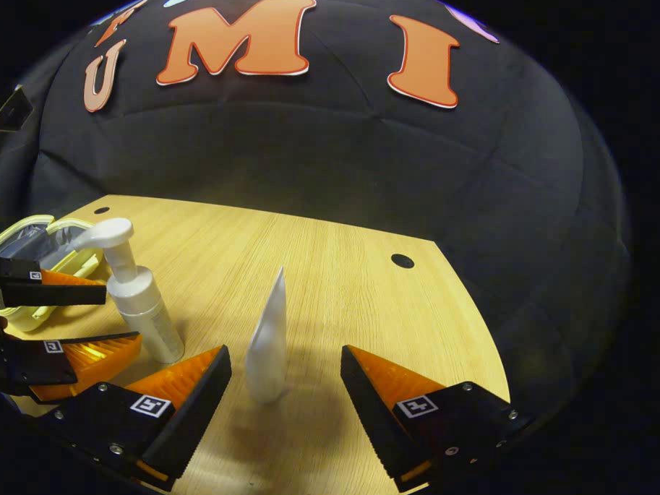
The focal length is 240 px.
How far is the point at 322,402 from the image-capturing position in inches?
7.60

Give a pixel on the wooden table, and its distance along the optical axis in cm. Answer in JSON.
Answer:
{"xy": [339, 274], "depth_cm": 39.8}

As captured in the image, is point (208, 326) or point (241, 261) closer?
point (208, 326)

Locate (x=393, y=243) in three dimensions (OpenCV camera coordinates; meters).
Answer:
(0.151, -0.010, 0.532)

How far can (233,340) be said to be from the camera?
237 mm

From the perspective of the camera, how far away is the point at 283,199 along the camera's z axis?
53.6cm

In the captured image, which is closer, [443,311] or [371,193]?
[443,311]

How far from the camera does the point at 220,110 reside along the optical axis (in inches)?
14.91

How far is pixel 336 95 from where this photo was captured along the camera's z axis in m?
0.359

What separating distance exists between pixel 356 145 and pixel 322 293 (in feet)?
1.101

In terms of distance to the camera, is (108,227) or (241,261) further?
(241,261)

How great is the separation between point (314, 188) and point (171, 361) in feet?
1.531

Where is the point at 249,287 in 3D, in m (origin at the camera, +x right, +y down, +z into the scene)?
(-0.119, 0.069, 0.323)

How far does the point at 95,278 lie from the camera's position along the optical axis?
0.232 metres

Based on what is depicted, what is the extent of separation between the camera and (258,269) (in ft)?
1.199

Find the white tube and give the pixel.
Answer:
[268, 346]

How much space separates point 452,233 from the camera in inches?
21.98

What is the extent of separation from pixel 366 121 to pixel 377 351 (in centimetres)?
45.0

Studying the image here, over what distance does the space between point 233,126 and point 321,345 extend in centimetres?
50.1
